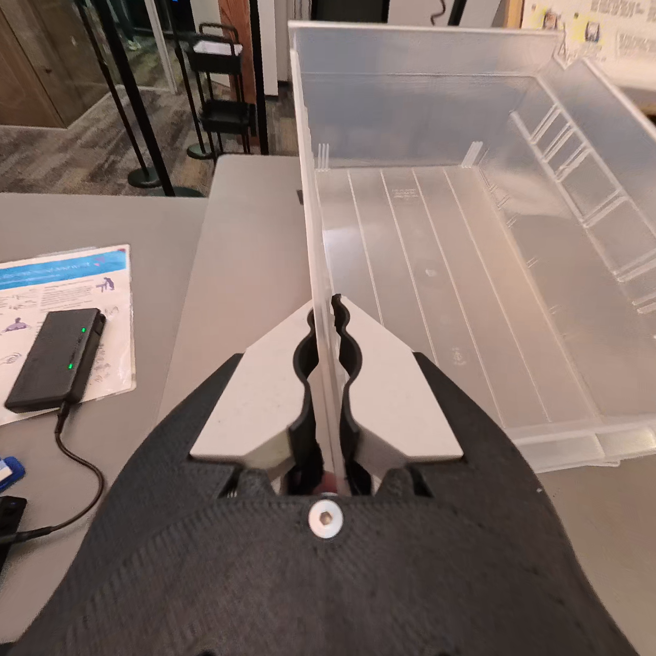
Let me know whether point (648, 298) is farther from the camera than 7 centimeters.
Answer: yes
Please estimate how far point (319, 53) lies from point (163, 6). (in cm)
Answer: 507.9 centimeters
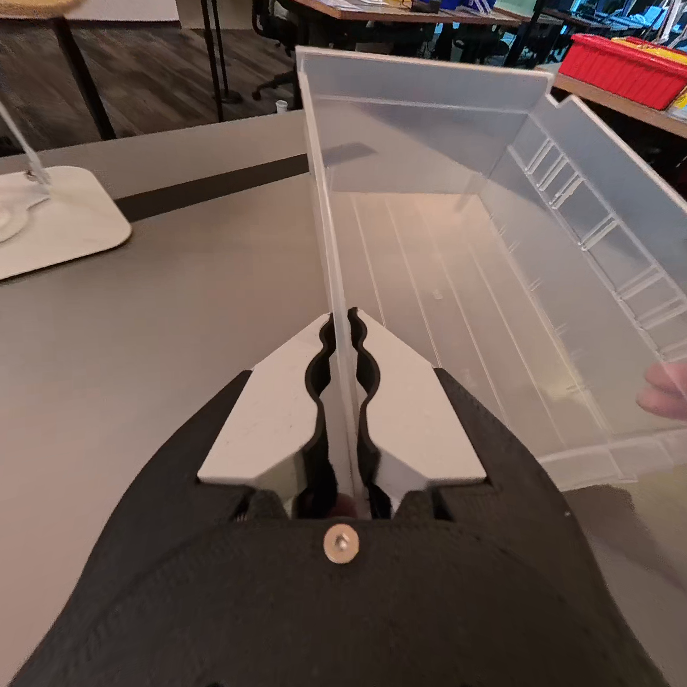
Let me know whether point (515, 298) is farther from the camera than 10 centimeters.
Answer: yes
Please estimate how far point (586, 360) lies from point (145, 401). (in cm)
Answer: 32.3 centimeters
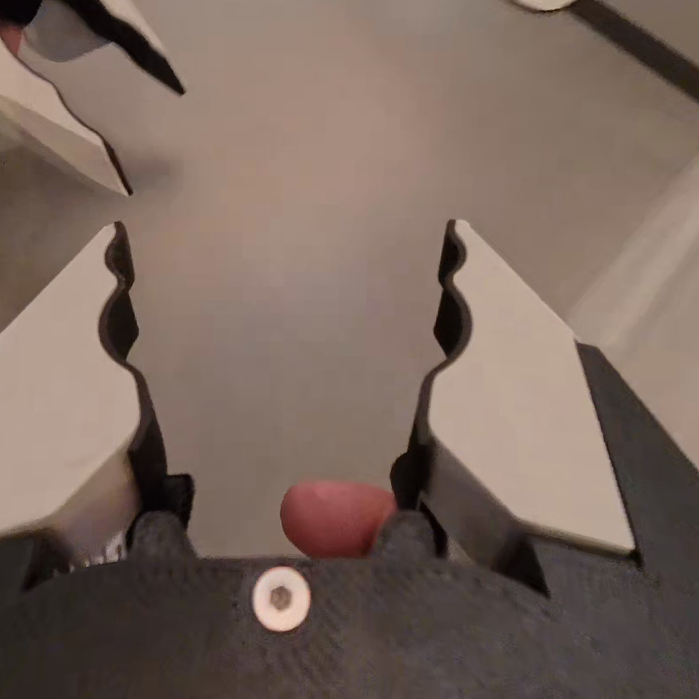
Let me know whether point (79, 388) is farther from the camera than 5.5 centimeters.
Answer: yes
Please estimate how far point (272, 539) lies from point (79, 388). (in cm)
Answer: 15.3 centimeters
